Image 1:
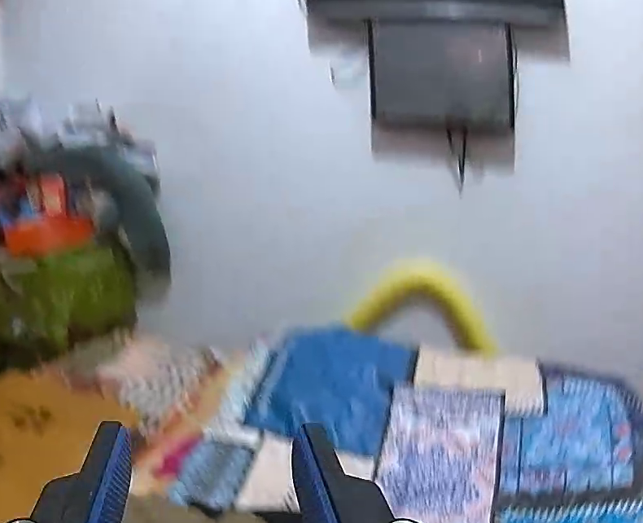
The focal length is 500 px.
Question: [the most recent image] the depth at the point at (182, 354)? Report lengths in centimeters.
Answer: 103.9

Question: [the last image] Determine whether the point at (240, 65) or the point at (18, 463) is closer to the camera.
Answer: point at (18, 463)

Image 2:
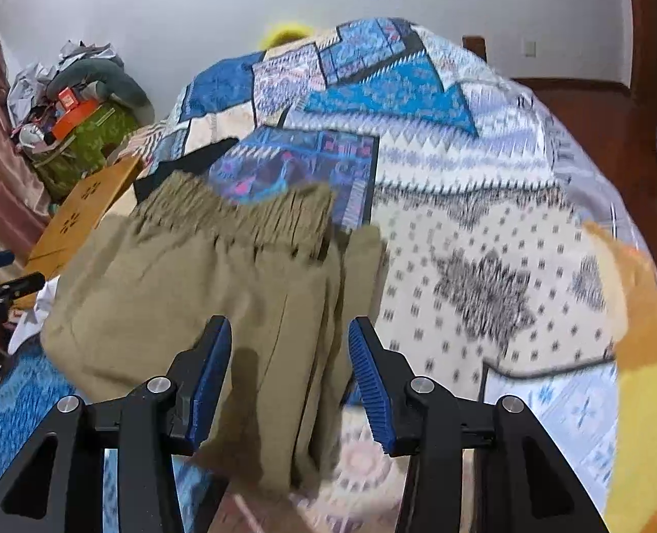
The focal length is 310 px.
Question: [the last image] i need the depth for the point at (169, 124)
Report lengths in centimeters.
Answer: 66.9

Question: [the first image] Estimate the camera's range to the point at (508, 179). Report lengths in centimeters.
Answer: 135.4

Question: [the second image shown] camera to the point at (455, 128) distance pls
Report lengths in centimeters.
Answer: 36.7

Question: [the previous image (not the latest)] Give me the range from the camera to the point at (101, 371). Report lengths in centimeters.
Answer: 93.8

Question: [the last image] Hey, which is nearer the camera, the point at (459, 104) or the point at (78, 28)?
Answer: point at (459, 104)

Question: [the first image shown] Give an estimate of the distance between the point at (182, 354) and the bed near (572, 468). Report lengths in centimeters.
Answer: 80.0

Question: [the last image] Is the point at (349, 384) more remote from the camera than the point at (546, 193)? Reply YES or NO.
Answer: NO.

